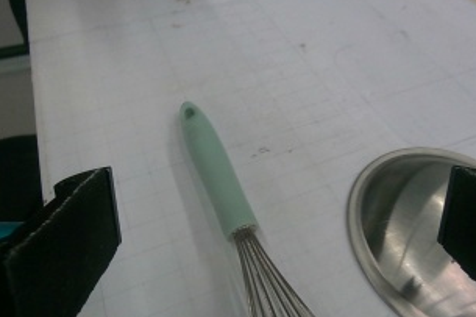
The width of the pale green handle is 2.2 centimetres.
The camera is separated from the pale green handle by 23.2 centimetres.
